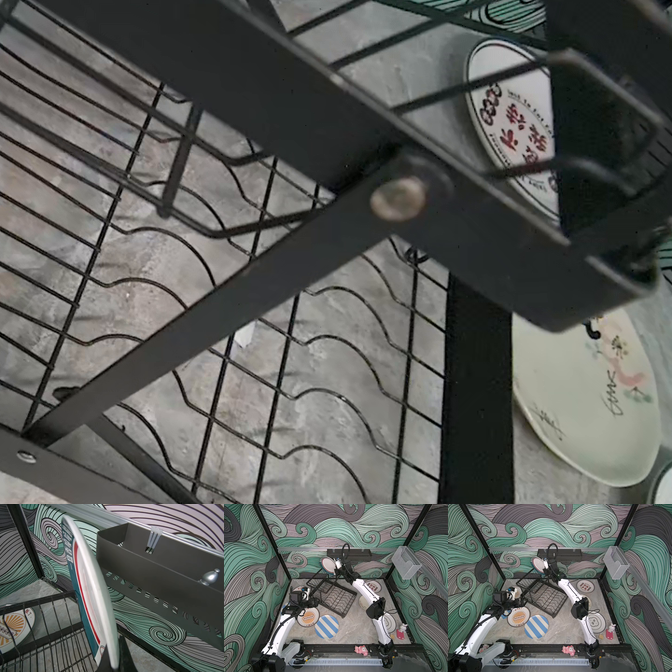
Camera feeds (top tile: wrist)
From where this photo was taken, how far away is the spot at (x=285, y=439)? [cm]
It's roughly 37.0 centimetres from the lens.
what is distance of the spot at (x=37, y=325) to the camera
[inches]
Looks like 11.7 inches.
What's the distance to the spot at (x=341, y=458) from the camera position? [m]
The camera is 0.391 metres from the spot at (x=341, y=458).
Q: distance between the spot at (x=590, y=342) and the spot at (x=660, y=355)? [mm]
Around 122 millimetres.
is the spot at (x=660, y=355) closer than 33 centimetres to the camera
Nope.
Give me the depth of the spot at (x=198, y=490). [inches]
12.6 inches.
